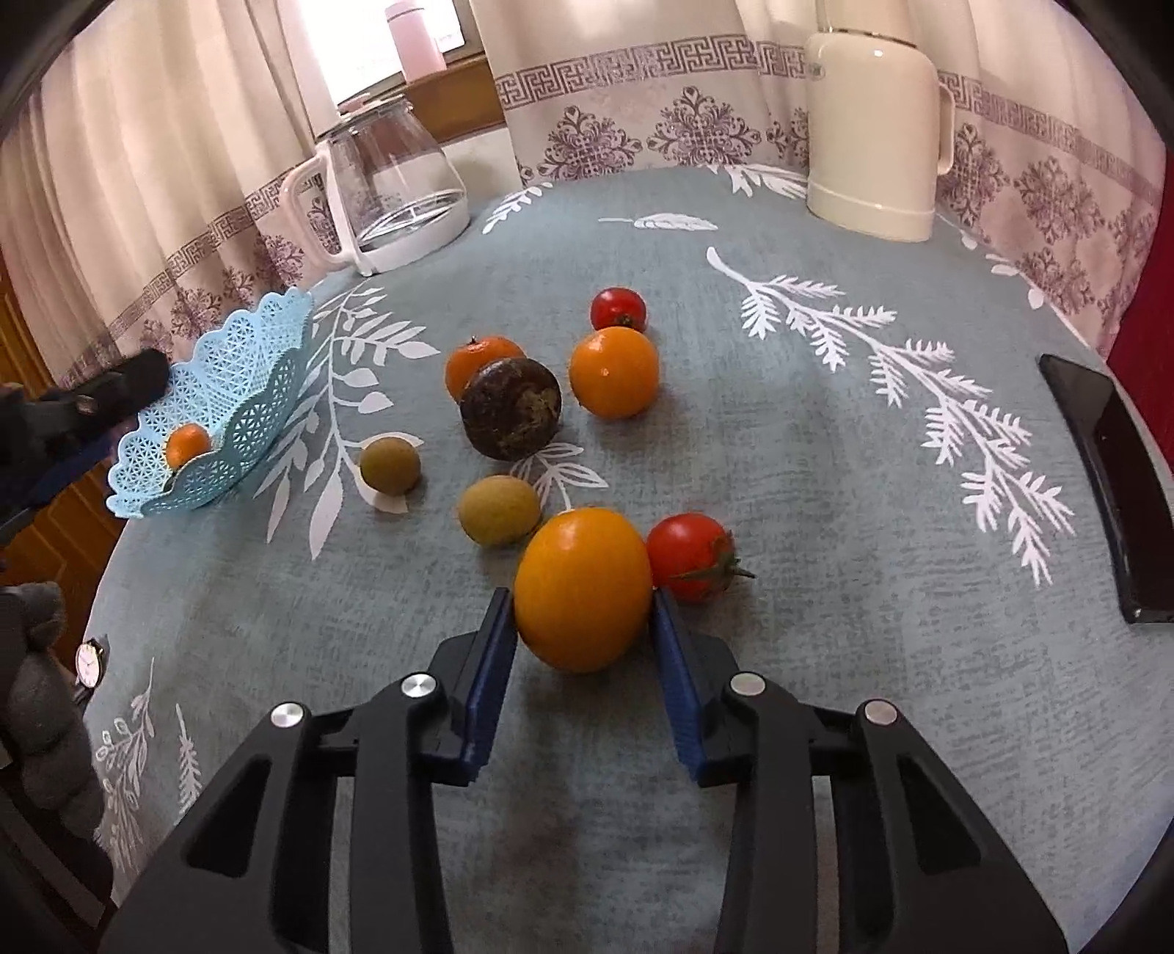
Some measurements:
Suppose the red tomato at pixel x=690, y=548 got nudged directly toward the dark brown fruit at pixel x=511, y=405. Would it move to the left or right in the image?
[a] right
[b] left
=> [b] left
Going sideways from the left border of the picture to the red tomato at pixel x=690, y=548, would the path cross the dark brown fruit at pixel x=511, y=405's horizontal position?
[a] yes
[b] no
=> [a] yes
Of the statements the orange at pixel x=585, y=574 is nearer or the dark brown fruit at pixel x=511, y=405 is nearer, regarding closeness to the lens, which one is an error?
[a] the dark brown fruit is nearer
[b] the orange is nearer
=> [a] the dark brown fruit is nearer
